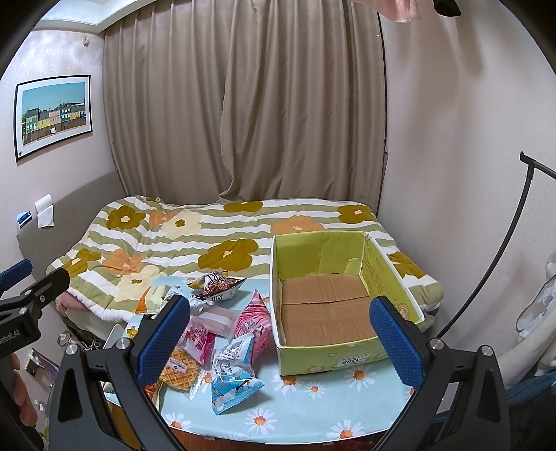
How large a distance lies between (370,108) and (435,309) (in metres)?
1.320

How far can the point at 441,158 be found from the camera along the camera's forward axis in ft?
2.406

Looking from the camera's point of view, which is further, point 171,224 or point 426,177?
point 171,224

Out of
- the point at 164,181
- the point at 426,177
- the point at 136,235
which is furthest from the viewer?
the point at 164,181

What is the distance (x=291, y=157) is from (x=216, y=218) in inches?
26.50

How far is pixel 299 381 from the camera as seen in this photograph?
329 mm

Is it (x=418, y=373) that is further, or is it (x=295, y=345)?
(x=295, y=345)

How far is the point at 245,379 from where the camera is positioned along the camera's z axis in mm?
276

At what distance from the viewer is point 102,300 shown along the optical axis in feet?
2.183

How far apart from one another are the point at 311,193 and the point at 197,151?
94.7 centimetres

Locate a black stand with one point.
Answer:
(507, 237)

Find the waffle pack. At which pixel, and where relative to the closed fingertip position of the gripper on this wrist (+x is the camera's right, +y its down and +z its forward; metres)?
(178, 369), offset (-0.191, 0.213, 0.182)

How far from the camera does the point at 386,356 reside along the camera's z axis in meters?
0.329

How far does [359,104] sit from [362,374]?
1514mm

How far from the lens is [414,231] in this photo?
1034mm

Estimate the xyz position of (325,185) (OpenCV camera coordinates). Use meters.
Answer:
(0.359, -0.412, 1.603)

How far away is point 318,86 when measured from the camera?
1149mm

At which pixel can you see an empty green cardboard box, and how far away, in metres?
(329, 301), 0.491 metres

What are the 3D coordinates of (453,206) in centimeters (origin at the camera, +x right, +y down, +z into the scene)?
(76.3, -13.5, 69.6)

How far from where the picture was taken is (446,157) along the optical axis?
696mm
